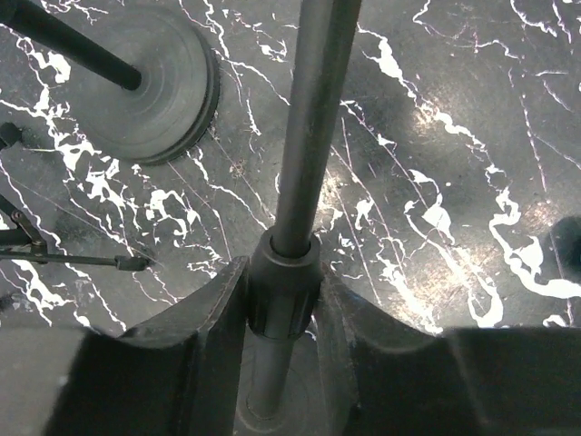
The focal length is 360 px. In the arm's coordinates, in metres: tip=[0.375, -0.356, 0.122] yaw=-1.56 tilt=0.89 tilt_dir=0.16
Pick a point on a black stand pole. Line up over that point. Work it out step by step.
Black stand pole: pixel (309, 119)
Going straight down, the gripper lands at: (279, 264)
Offset right in the picture ≈ 0.019 m
Offset up in the picture ≈ 0.041 m
Picture right, in the arm's axes = (cos(yaw), sin(yaw)) = (cos(-1.56), sin(-1.56)) = (0.011, -1.000)
Picture up, in the arm's axes = (-sin(yaw), cos(yaw)) = (1.000, 0.011)
Move = offset right × picture right + offset up × picture up = 0.019 × (0.011, -1.000) + 0.041 × (1.000, 0.011) = (0.041, -0.019) m
Target = tip + move = (0.375, -0.356) + (0.041, -0.019) = (0.416, -0.375) m
Distance to move = √(0.041² + (-0.019)²) = 0.045 m
Lined up before the move (within 0.02 m)? 0.045 ≥ 0.02, so no
